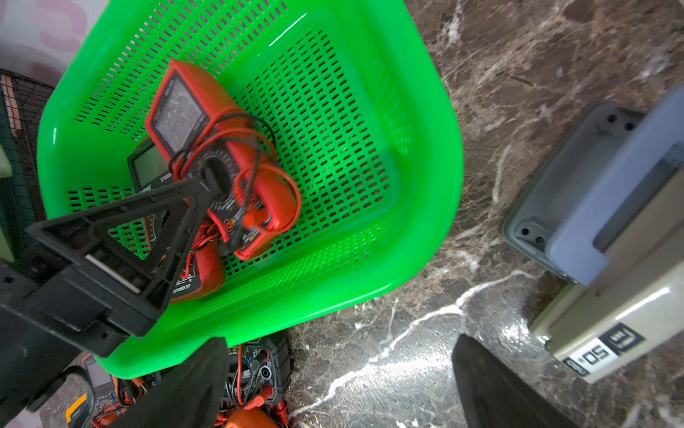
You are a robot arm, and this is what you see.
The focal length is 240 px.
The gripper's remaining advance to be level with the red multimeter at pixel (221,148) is 15.5 cm.
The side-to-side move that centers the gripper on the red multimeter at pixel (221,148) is 10.8 cm left.
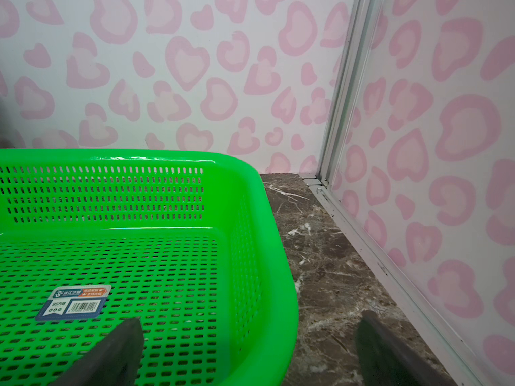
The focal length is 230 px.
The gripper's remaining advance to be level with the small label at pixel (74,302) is 9.2 cm.
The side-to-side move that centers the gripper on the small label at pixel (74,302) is 17.0 cm left.
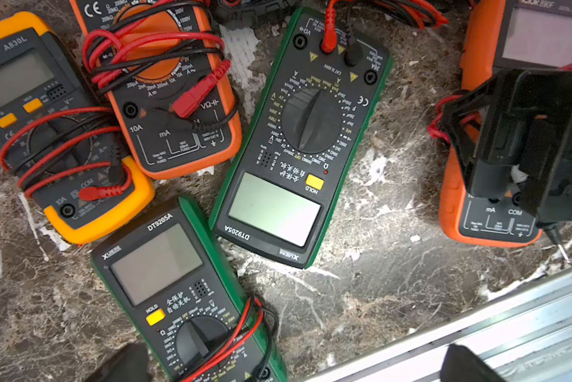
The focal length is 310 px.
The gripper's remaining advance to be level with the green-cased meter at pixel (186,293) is 11.4 cm.
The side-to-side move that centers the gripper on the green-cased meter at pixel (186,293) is 8.1 cm left.
